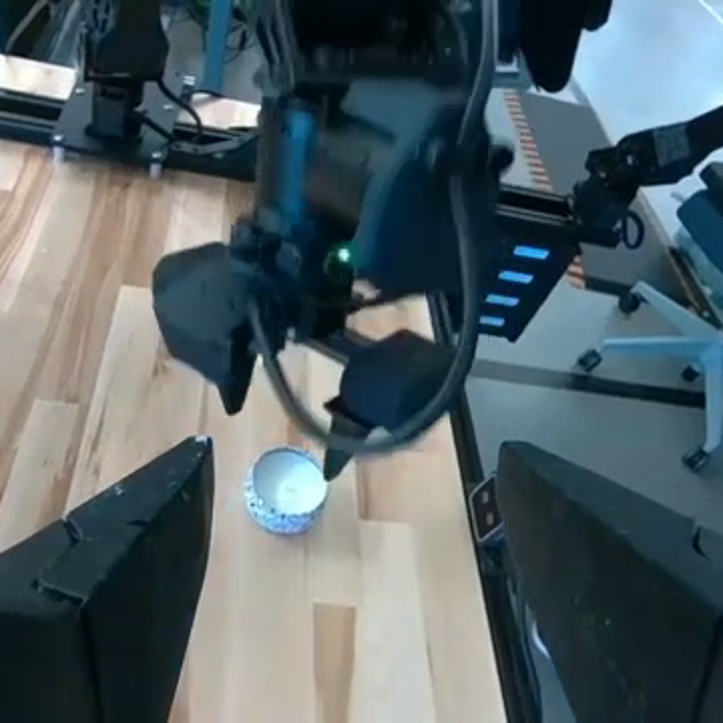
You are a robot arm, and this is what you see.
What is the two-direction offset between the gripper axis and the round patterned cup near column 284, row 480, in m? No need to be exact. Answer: The gripper should go 0.02 meters left and 0.19 meters down.
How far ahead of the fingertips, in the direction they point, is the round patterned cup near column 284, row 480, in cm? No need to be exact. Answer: About 34 centimeters along the axis.
